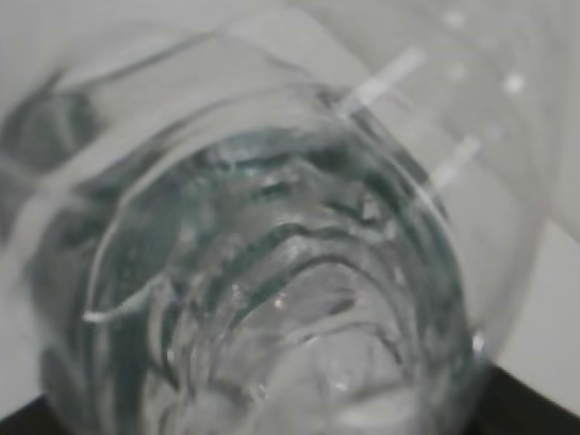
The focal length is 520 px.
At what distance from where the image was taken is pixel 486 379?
0.273ft

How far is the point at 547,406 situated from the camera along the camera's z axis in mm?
74

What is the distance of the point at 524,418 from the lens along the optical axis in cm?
7.0

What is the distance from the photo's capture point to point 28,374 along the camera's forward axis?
0.872 ft

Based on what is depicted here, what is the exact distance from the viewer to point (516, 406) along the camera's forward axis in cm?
7.3

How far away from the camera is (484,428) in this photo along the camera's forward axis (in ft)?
0.222

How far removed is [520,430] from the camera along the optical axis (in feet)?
0.219

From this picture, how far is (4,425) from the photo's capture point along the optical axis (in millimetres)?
71

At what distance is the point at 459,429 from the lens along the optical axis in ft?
0.239
